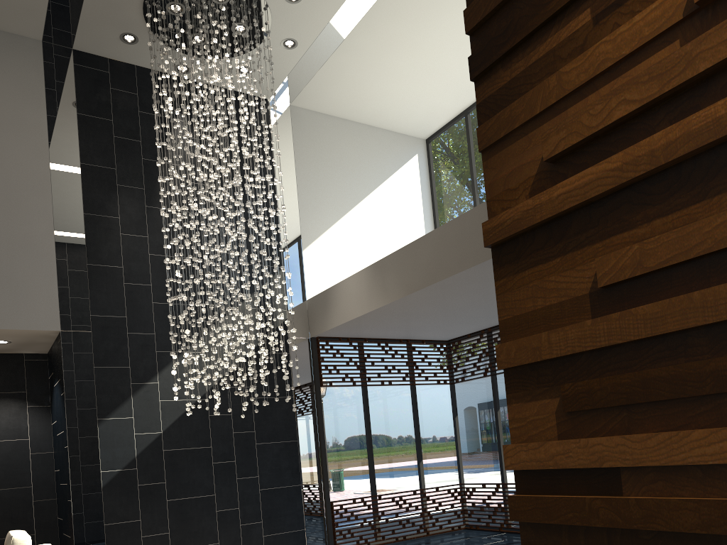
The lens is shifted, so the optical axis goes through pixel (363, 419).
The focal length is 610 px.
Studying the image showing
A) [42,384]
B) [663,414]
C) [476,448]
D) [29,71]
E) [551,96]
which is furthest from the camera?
[476,448]

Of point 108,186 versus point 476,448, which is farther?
point 476,448

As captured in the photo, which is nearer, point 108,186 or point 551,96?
point 551,96

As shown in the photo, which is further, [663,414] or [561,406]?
[561,406]

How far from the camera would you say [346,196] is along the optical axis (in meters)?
8.48

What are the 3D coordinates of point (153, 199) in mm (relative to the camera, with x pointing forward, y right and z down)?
(7027, -2408, -2532)

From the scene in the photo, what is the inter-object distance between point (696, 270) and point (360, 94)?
8281mm

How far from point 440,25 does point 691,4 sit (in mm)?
7167

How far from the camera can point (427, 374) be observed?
8.97 meters

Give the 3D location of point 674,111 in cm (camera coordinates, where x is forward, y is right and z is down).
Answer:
(86, 44, -43)

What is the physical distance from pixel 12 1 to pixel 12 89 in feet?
2.56

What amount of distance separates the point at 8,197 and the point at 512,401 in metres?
6.78

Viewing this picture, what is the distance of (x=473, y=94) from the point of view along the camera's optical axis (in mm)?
8257

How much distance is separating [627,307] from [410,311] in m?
6.08

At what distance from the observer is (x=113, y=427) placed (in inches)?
259

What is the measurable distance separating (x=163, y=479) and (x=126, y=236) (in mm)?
2737

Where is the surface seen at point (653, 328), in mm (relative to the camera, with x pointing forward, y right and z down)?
(881, 418, -131)

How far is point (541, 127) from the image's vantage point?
105cm

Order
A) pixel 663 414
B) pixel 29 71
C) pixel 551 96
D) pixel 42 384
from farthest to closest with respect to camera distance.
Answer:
pixel 42 384, pixel 29 71, pixel 551 96, pixel 663 414

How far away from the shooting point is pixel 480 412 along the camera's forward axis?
28.5 ft

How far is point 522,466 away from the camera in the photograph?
1.09 meters

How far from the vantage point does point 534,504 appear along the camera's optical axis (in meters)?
1.07

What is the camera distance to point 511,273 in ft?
3.69
